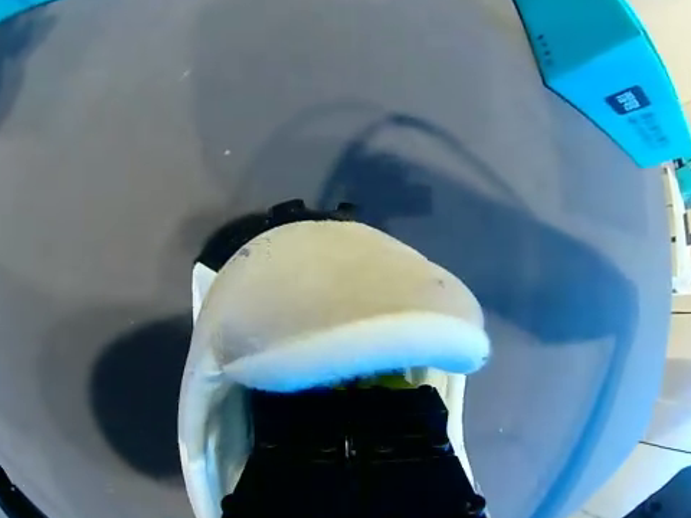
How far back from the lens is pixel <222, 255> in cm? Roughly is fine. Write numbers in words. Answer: fourteen centimetres
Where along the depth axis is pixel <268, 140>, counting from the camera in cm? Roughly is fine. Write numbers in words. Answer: fifteen centimetres
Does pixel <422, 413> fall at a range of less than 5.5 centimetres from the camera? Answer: no
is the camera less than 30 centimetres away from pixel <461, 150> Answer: yes
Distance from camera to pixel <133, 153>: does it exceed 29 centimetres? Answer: no
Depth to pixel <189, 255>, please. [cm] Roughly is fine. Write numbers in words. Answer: fourteen centimetres
